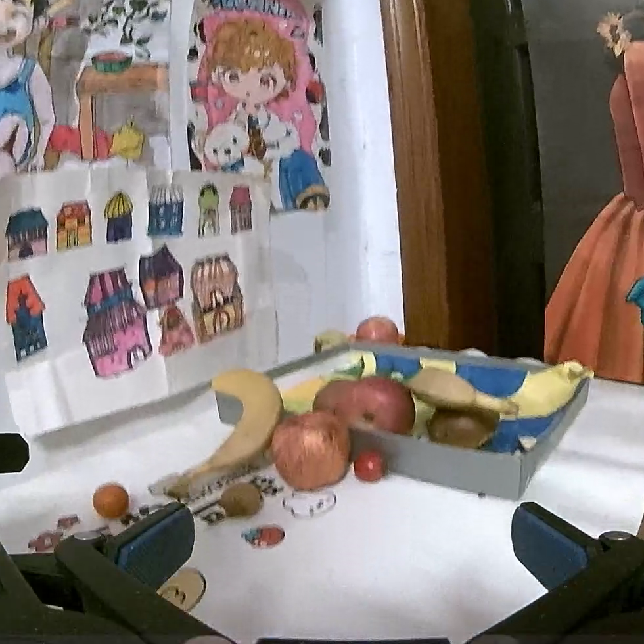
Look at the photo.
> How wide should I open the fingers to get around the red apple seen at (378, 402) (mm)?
44 mm
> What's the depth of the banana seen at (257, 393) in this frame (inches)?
17.7 in
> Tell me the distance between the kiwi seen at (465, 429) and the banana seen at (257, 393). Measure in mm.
191 mm
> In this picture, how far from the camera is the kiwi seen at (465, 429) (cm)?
40.1 cm
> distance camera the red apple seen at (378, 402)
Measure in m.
0.411 m
